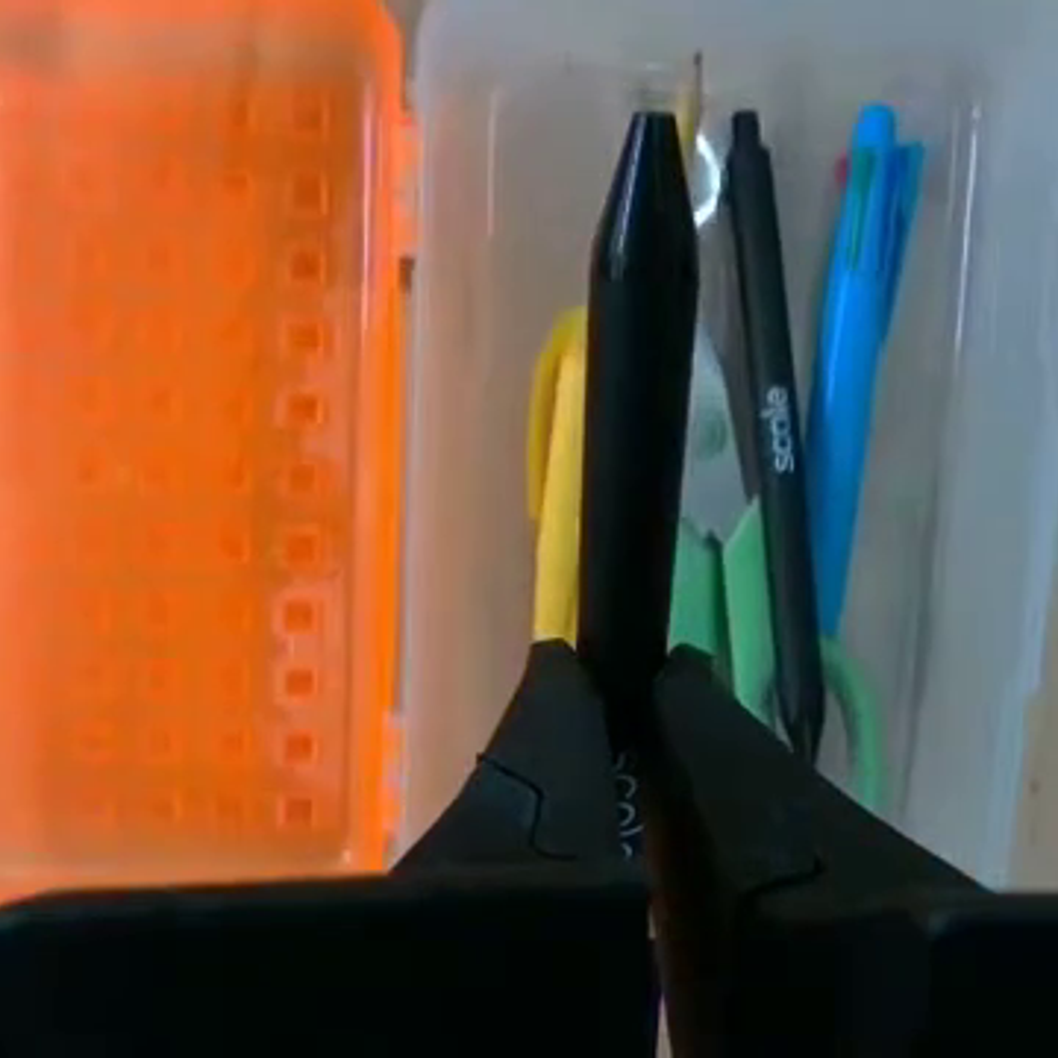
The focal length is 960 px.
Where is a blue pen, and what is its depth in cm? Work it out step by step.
Pixel: (883, 160)
Edges: (814, 580), (893, 116)
Apparent size = √((893 − 814)² + (580 − 116)²) = 471 px
Physical size ≈ 10.4 cm
Depth = focal length × physical size / apparent size = 960 × 10.4 / 471 = 21.2 cm
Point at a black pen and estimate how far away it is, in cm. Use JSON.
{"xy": [777, 459], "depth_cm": 21.1}
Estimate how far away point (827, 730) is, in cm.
21.7
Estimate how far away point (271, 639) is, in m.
0.23
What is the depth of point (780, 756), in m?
0.08
